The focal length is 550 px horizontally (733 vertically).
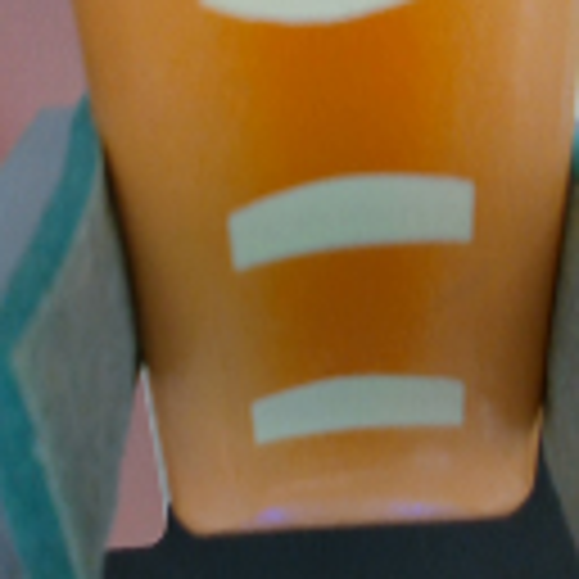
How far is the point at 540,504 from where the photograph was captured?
0.270 m

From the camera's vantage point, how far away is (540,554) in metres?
0.278

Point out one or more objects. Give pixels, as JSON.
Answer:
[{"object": "loaf", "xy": [327, 273]}]

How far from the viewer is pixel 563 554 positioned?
0.913ft

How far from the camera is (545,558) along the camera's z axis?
0.279 meters
